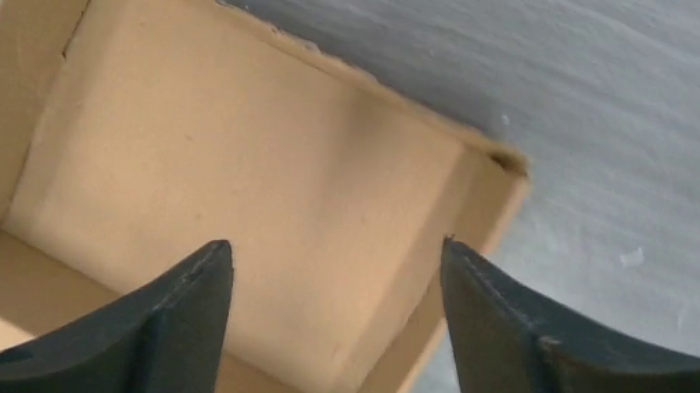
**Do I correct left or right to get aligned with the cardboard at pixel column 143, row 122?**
Left.

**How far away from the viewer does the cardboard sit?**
Approximately 0.316 m.

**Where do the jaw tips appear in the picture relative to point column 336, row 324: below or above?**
Above.

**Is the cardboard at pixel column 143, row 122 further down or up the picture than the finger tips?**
Up.

